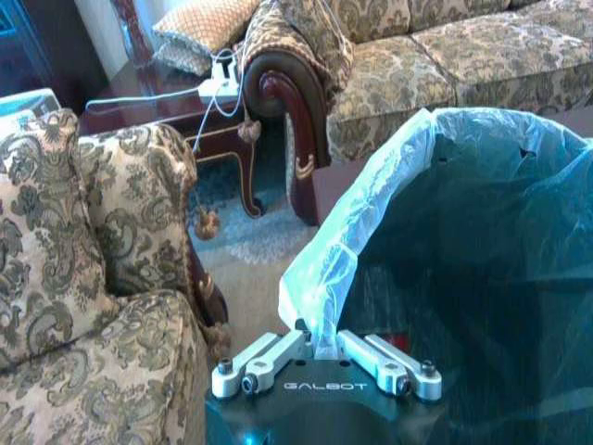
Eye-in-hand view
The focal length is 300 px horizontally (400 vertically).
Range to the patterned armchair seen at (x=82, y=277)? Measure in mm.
About 678 mm.
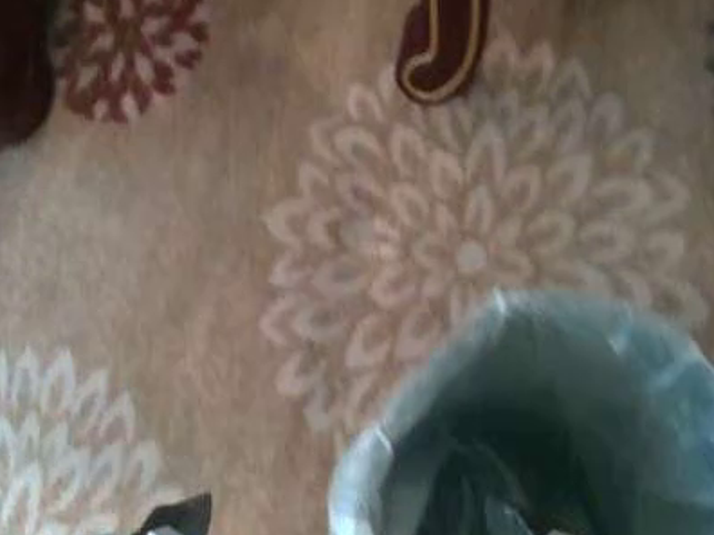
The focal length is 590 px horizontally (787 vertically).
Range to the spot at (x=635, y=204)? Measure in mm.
About 593 mm.
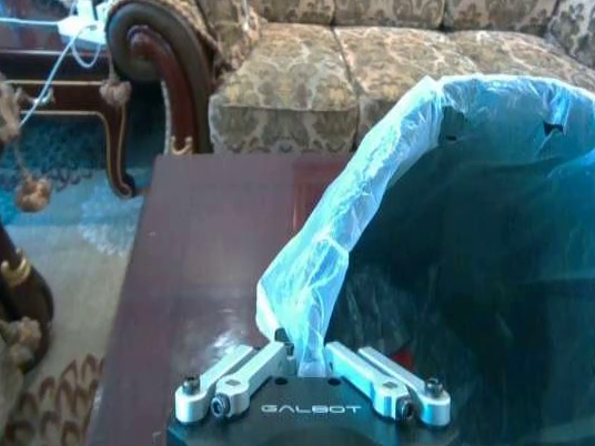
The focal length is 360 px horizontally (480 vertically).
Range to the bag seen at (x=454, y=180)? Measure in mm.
About 256 mm.
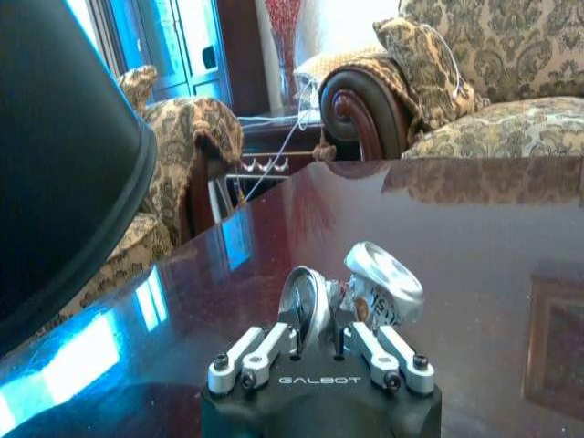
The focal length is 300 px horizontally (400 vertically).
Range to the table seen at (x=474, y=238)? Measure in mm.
About 304 mm.
